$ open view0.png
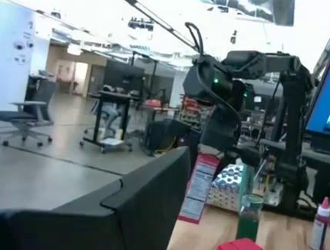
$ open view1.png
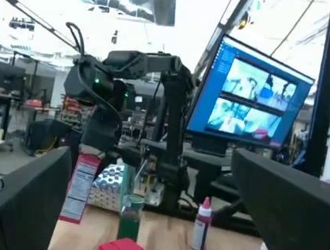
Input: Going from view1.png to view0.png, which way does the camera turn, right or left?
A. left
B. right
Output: A
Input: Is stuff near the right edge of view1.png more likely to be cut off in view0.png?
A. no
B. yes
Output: B
